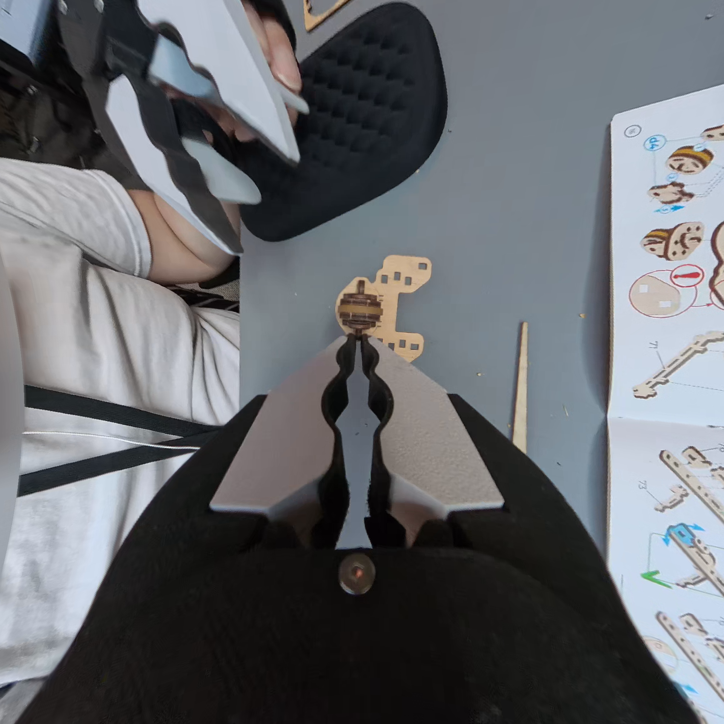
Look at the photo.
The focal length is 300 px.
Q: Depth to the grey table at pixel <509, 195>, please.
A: 17.8 cm
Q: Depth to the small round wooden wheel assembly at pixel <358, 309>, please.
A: 13.4 cm
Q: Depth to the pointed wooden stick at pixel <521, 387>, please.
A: 16.7 cm
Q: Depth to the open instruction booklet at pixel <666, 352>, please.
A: 13.3 cm
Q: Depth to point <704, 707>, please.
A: 12.6 cm
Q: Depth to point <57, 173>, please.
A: 29.2 cm
